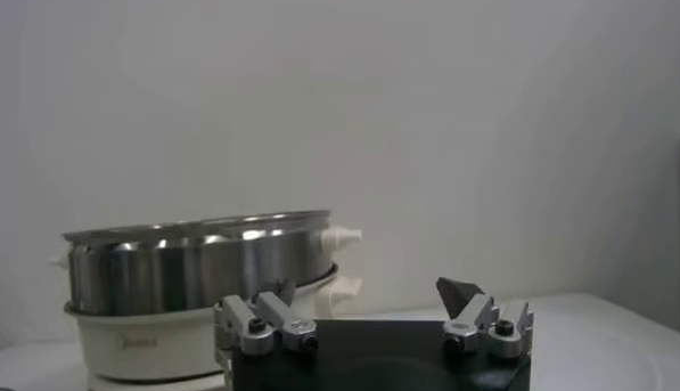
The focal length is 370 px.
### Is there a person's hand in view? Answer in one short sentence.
No, there's no hand in view.

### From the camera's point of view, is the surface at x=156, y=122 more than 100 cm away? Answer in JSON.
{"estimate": false}

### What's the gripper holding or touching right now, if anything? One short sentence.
The gripper isn't holding anything; its jaws are open and empty.

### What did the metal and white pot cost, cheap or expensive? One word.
Unknown

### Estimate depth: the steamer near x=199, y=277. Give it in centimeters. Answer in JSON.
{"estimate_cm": 31.9}

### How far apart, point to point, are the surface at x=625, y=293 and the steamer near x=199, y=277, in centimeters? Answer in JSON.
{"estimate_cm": 82.8}

